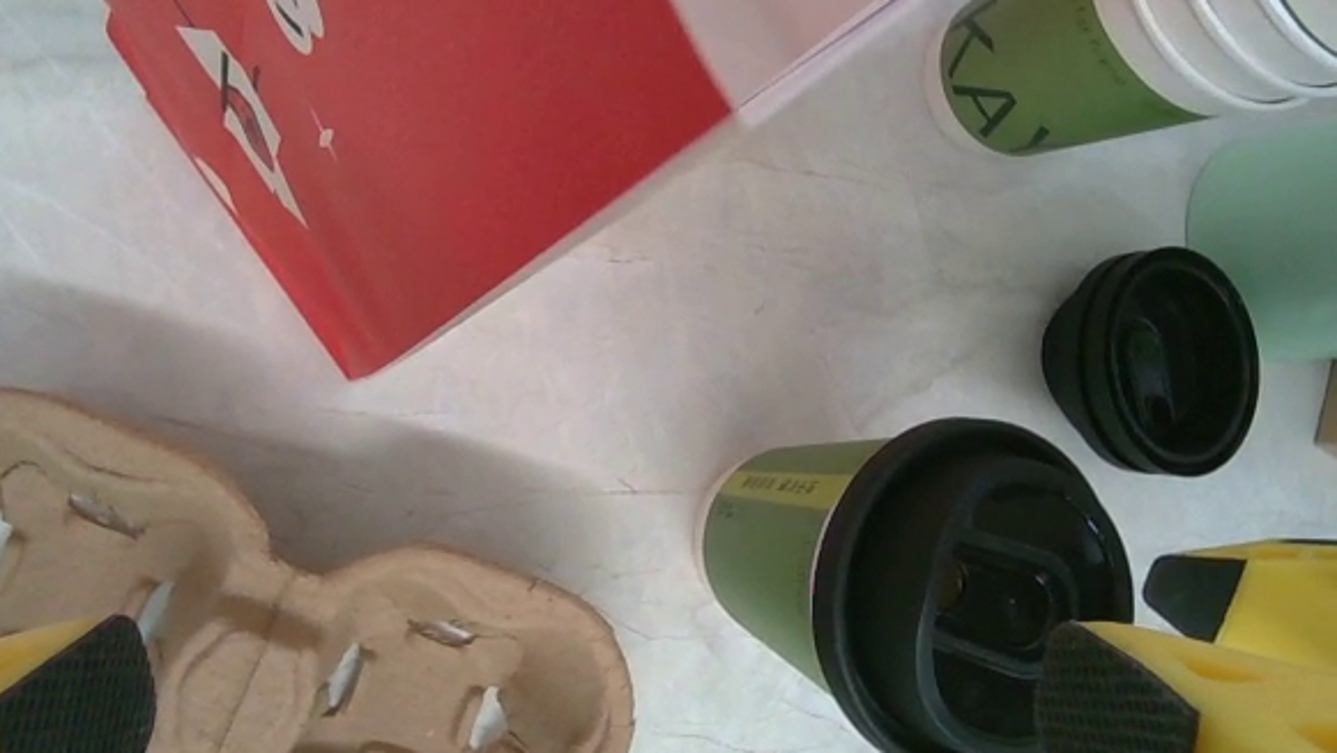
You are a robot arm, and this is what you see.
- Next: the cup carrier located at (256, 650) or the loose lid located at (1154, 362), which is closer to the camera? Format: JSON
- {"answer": "cup carrier"}
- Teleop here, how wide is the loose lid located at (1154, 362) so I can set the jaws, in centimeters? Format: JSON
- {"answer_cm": 8.8}
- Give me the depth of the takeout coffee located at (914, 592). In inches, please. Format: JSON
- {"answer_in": 7.9}
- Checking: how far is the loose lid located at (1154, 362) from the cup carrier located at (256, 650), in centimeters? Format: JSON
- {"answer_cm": 35.0}
